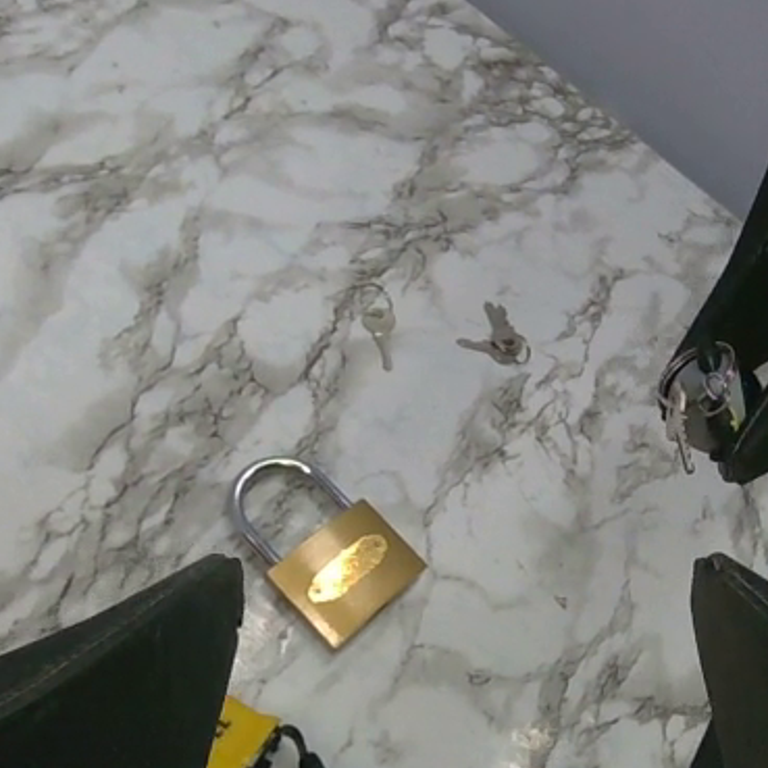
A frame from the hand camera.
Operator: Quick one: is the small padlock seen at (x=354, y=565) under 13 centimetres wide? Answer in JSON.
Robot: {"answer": true}
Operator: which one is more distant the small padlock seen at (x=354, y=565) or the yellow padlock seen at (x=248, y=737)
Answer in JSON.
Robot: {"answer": "small padlock"}
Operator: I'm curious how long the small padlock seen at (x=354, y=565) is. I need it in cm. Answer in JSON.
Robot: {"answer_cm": 9.9}
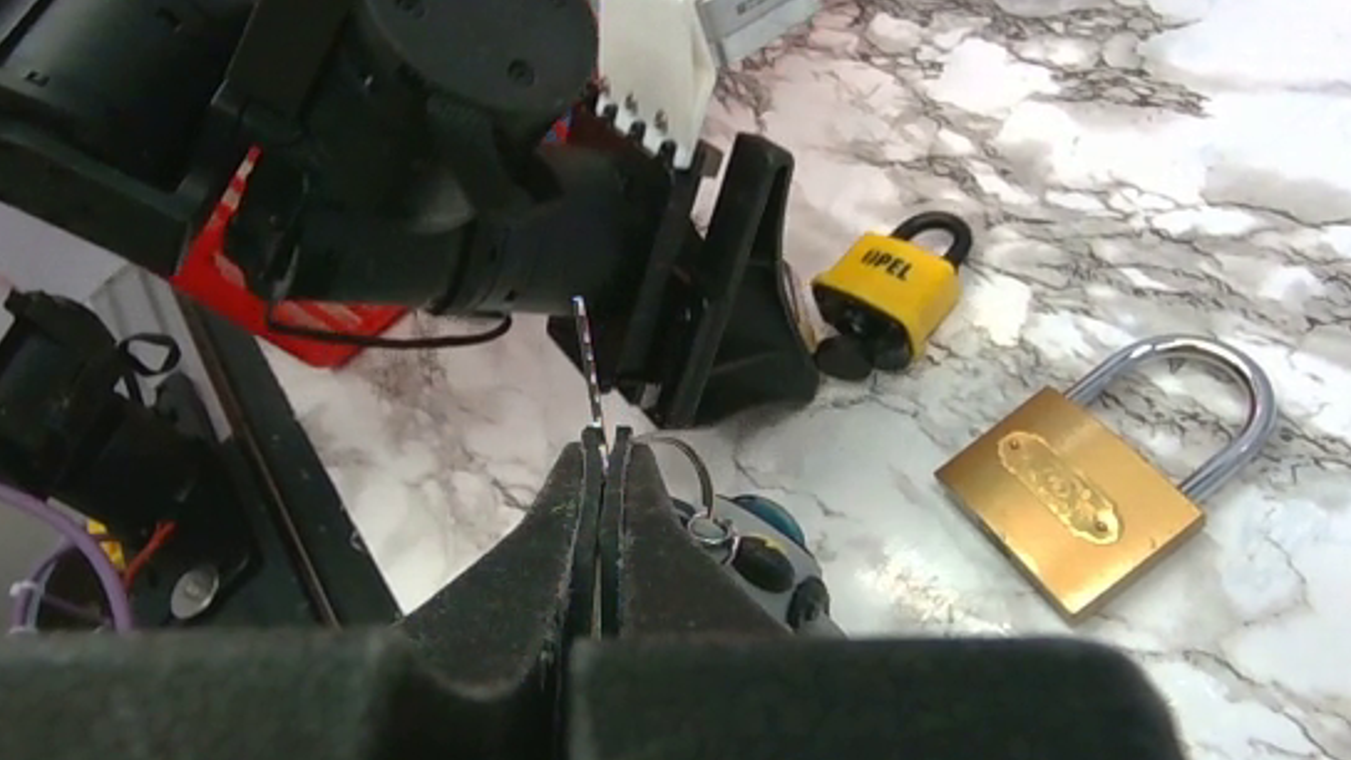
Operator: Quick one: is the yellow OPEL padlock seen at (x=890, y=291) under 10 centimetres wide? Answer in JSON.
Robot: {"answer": true}
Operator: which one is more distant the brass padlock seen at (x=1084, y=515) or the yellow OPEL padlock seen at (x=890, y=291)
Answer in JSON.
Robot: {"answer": "yellow OPEL padlock"}
